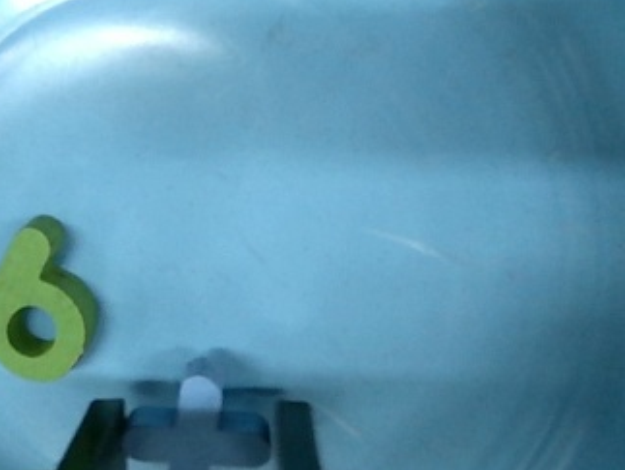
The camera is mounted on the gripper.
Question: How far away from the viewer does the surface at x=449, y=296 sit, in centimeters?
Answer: 15.5

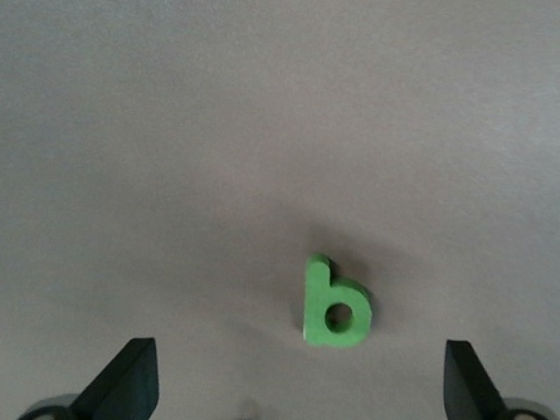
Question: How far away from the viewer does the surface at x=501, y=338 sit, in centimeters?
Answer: 17.4

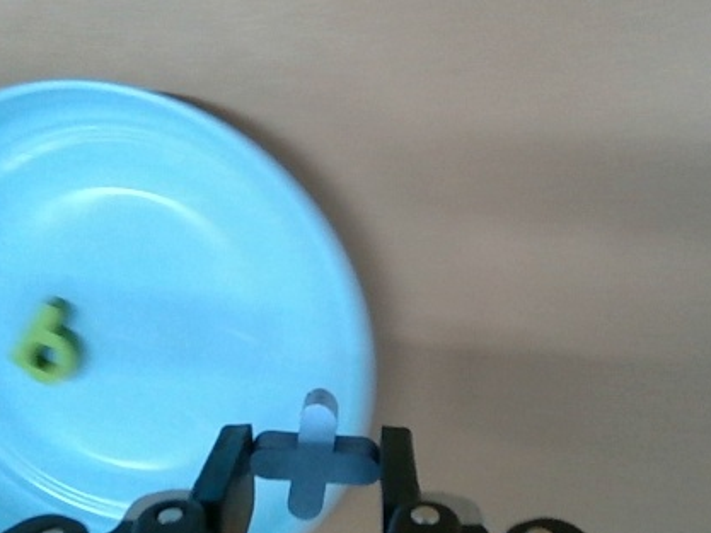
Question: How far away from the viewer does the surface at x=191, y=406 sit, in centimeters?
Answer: 26.6

